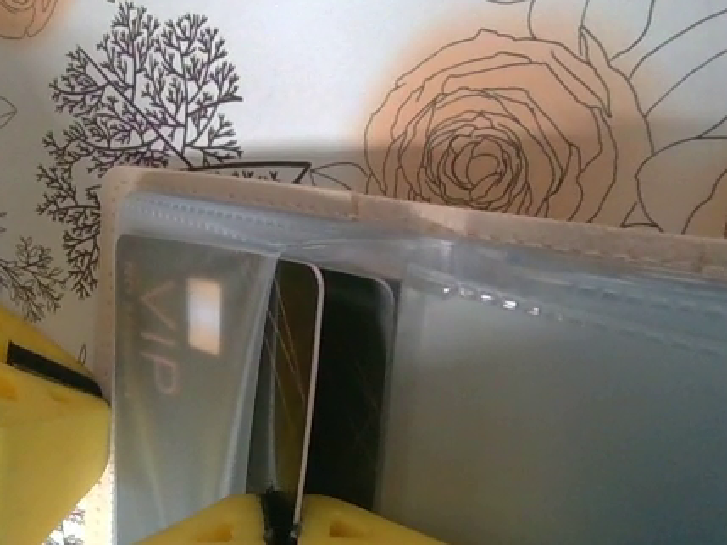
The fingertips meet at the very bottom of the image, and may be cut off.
Vertical misalignment, gripper frame, to the pale card marked VIP at (180, 363): how much and which way? Report lengths in m. Leave out the unit. Count up as positive.

0.009

Is my end effector aligned on the card holder at (570, 219) inside 0.036m? Reply YES or NO.

NO.

How far left or right should I steer the arm to line up with the pale card marked VIP at (180, 363)? Report lengths in m. Leave out the unit. Use signs: + is right.

-0.016

fingers to the thin dark card at (349, 379) how far
Report lengths in m. Leave out the unit.

0.023

How far is the pale card marked VIP at (180, 363) beyond where the jaws currently end, along the gripper axis? Report lengths in m. Leave out the unit.

0.029

How far to go forward till I'm level with the card holder at (570, 219)? Report lengths in m. Leave out the unit.

0.018

